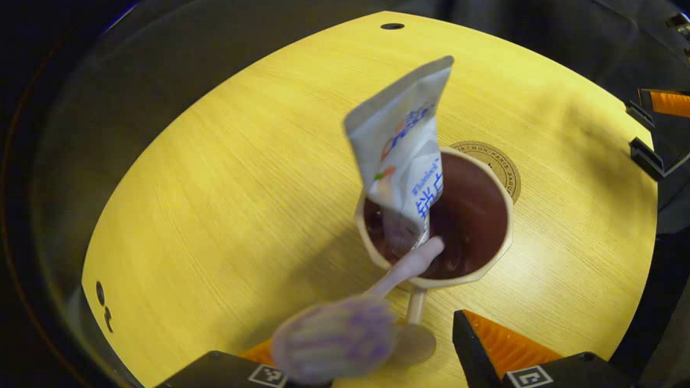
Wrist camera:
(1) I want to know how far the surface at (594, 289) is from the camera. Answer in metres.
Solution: I'd say 0.127 metres.
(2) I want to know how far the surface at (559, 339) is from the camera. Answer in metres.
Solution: I'd say 0.115 metres.
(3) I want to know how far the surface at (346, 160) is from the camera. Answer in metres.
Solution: I'd say 0.252 metres.
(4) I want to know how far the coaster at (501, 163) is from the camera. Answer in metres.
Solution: I'd say 0.214 metres.
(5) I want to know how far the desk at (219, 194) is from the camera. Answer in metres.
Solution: I'd say 0.265 metres.
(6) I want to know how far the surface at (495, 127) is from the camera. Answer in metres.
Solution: I'd say 0.238 metres.
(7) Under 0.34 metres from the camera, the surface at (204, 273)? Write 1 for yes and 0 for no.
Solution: 1
